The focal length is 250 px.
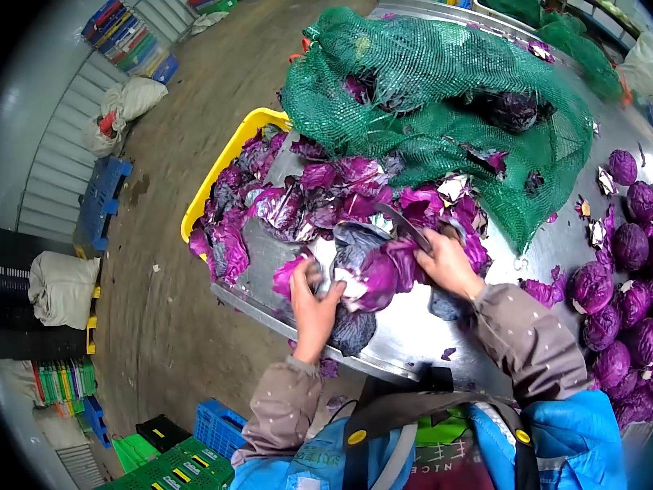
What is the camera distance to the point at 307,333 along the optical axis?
0.336m

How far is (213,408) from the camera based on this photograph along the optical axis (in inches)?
48.27

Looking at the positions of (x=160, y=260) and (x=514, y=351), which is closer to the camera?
(x=514, y=351)

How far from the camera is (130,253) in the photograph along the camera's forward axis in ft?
5.809

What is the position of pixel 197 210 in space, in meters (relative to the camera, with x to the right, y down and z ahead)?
(-0.501, -0.137, 0.875)

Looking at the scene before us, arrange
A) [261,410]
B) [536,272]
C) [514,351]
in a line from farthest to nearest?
1. [536,272]
2. [261,410]
3. [514,351]

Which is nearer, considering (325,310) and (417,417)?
(417,417)

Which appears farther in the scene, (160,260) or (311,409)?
(160,260)

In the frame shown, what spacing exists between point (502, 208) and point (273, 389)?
47.4 cm

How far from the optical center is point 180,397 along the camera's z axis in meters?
1.417

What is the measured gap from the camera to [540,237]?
1.214ft

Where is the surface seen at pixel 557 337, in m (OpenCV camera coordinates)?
(0.285, 0.115, 0.194)

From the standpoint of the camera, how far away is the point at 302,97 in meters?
0.377

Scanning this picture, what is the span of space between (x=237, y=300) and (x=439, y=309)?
382 mm

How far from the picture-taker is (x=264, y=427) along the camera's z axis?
0.890 feet

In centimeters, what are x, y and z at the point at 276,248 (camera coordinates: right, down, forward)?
(-10.1, 0.7, 50.7)

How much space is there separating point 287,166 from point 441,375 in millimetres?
513

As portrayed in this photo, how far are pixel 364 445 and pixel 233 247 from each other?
45.3cm

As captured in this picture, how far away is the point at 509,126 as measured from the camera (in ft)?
1.197

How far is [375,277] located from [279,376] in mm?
197

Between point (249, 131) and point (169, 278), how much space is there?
1.309 m

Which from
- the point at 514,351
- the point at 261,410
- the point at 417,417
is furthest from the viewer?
the point at 261,410

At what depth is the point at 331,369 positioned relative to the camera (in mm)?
1211
